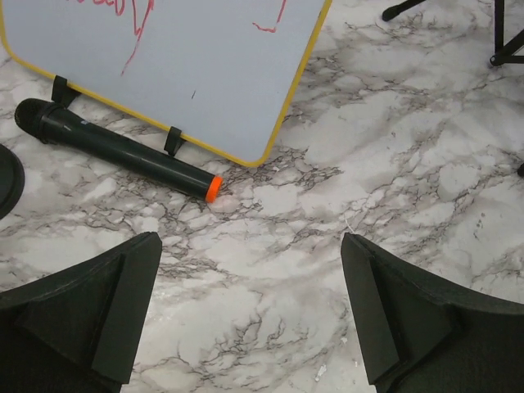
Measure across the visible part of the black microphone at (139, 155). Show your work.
True size ≈ 23.9 cm
Edges: (15, 110), (220, 184)
Size in pixels = sqrt((220 - 15)^2 + (184 - 110)^2) = 218 px
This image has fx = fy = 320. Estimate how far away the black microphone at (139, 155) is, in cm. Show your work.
Depth = focal length * true size / size in pixels = 320 * 23.9 / 218 = 35.1 cm
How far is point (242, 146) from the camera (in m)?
0.377
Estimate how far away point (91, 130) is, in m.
0.361
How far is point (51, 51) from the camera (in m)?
0.374
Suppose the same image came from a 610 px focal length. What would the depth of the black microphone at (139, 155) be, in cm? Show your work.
Depth = focal length * true size / size in pixels = 610 * 23.9 / 218 = 66.9 cm
